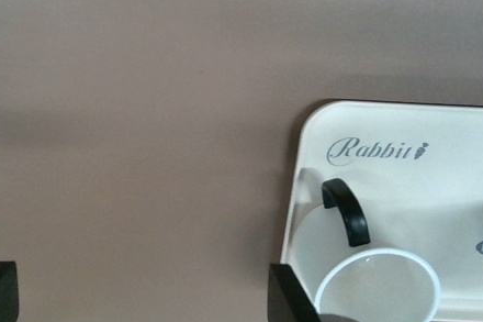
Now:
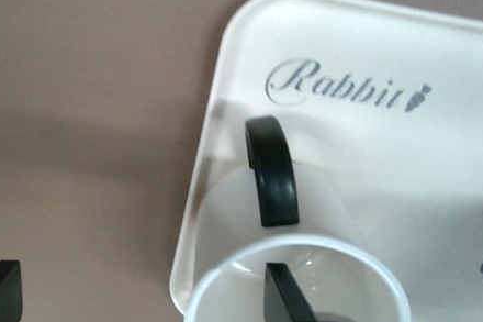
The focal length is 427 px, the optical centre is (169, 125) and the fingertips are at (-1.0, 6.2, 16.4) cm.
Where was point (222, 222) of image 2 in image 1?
[319, 246]
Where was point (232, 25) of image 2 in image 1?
[305, 127]
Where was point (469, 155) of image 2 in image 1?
[457, 179]
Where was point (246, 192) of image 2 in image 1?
[332, 226]
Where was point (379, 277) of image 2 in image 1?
[419, 266]
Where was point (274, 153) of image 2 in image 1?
[350, 203]
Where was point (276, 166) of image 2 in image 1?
[352, 210]
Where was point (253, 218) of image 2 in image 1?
[341, 242]
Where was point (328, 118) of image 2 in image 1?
[368, 169]
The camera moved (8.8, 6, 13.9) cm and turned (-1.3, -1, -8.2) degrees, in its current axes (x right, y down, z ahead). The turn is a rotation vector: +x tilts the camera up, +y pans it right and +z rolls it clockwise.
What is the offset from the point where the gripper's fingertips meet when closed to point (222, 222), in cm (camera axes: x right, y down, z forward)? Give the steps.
Match in image 1: (319, 246)
Lens distortion: small
Corrected for the turn = (319, 246) rotated by (1.3, 1, 8.2) degrees = (308, 257)
Disparity in x = 308 − 222 = 86 px
Pixels from centre = 308 − 169 = 139 px
Depth = (focal length × move right − pixels from centre × move ahead) / disparity = (427 × 8.8 − 139 × 13.9) / 86 = (3757.6 − 1932.1) / 86 = 1825.5 / 86 = 21.2 cm
Right of the camera = (x − centre x) × depth / focal length = (222 − 169) × 21.2 / 427 = 2.6 cm
Down from the camera = (y − centre y) × depth / focal length = (222 − 125) × 21.2 / 427 = 4.8 cm
Offset = (right, down, depth) − fingertips = (2.6, 4.8, 21.2) − (-1.0, 6.2, 16.4) = (3.6, -1.4, 4.8) cm
Is that point where the fingertips would close? no
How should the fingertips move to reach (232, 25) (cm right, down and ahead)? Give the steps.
Match in image 1: (305, 127)
Lens distortion: small
Corrected for the turn = (305, 127) rotated by (1.3, 1, 8.2) degrees = (312, 137)
Disparity in y = 137 − 25 = 112 px
Pixels from centre = 137 − 125 = 12 px
Depth = (focal length × move down − pixels from centre × move ahead) / disparity = (427 × 6 − 12 × 13.9) / 112 = (2562 − 166.8) / 112 = 2395.2 / 112 = 21.4 cm
Right of the camera = (x − centre x) × depth / focal length = (232 − 169) × 21.4 / 427 = 3.2 cm
Down from the camera = (y − centre y) × depth / focal length = (25 − 125) × 21.4 / 427 = -5.0 cm
Offset = (right, down, depth) − fingertips = (3.2, -5.0, 21.4) − (-1.0, 6.2, 16.4) = (4.2, -11.2, 5.0) cm
Is that point where the fingertips would close? no
